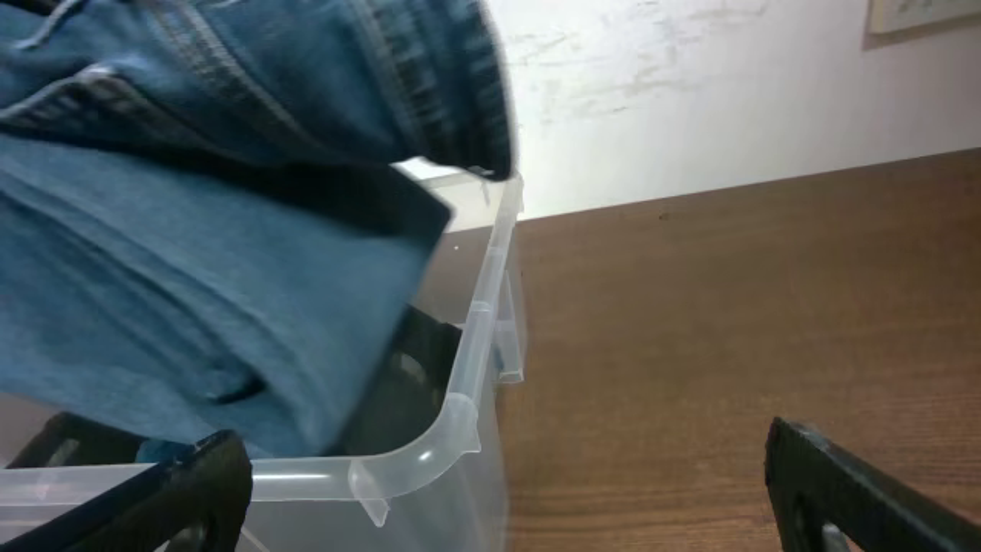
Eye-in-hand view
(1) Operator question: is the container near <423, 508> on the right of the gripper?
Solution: no
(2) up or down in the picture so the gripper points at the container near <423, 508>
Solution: down
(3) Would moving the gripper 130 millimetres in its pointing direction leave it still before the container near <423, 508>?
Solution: no
